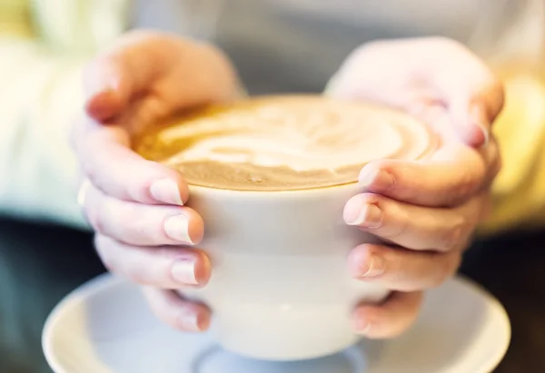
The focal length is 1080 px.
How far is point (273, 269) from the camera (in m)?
0.362
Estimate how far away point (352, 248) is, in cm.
36.4
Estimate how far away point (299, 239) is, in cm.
35.5
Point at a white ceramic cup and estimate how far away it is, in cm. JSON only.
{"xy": [281, 270], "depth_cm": 36.2}
